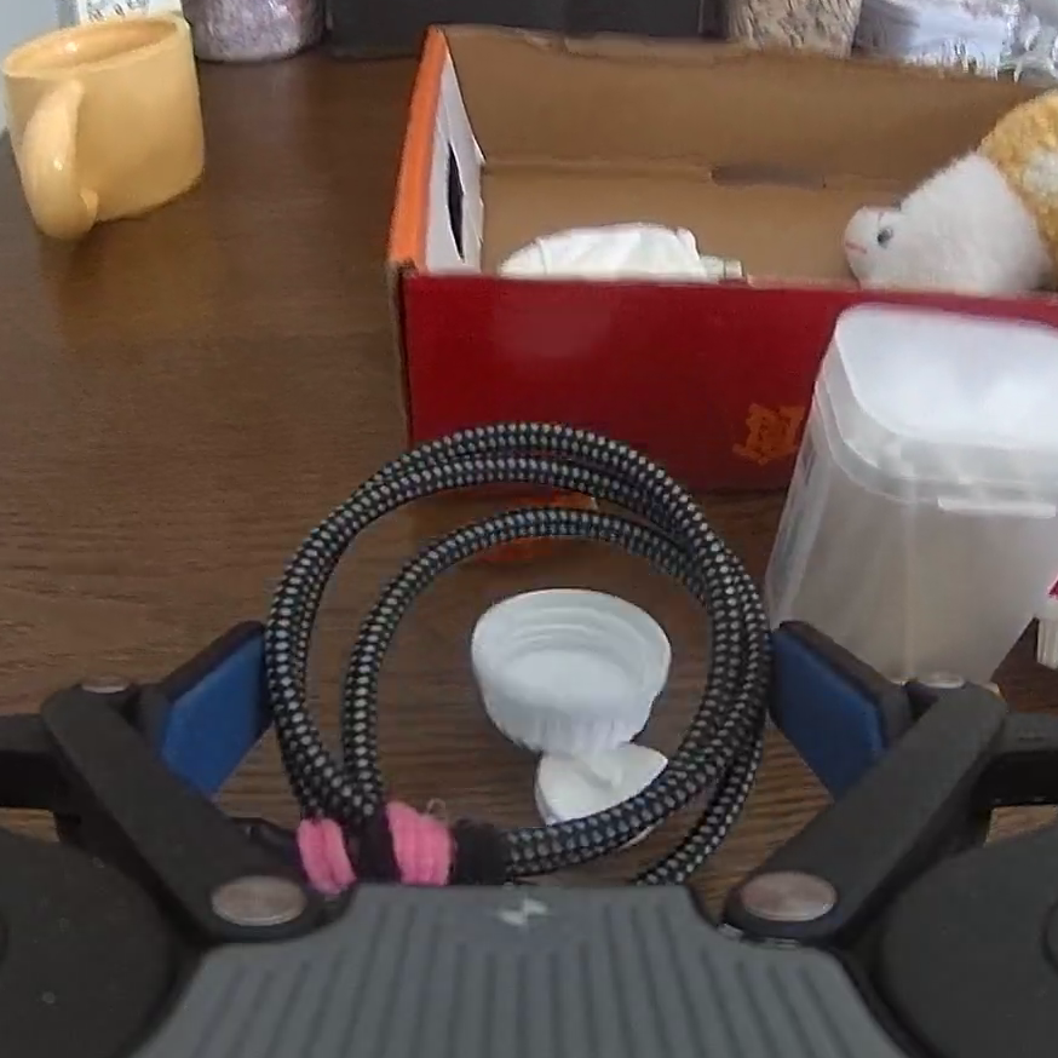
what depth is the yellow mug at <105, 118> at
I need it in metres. Approx. 0.351 metres.
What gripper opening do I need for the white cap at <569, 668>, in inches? Approx. 1.6 inches.
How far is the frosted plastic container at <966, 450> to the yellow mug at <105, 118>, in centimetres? Approx. 35.8 centimetres.
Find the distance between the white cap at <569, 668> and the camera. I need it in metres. Approx. 0.181 metres.
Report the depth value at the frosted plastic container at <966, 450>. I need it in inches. Approx. 5.9 inches.
